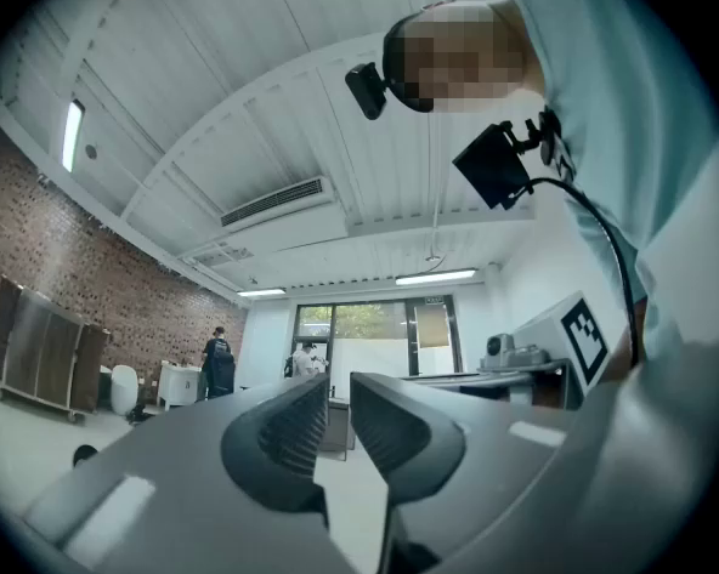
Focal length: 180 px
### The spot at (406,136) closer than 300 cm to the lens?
Yes.

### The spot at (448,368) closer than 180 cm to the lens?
No.

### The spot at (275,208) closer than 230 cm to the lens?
Yes.

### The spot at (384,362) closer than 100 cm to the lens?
No.

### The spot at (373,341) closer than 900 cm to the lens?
Yes.

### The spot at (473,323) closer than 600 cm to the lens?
Yes.

